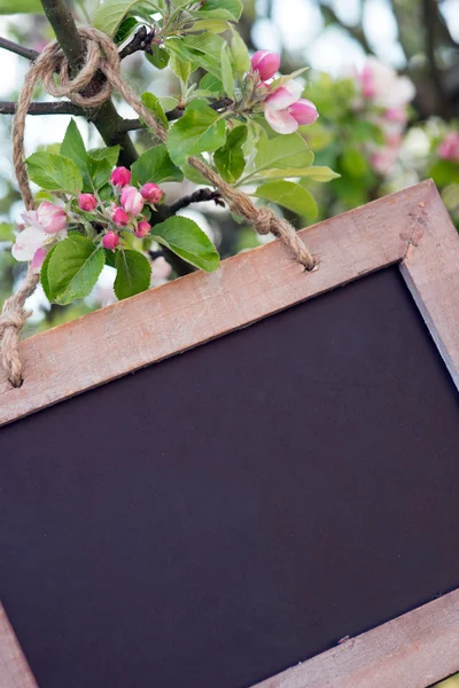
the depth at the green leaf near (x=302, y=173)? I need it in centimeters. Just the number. 63.4
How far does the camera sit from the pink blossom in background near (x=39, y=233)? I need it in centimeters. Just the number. 60.6
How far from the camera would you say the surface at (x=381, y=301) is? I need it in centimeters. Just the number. 61.9
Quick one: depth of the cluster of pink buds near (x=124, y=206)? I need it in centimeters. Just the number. 58.1
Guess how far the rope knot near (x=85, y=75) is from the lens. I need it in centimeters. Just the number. 59.3
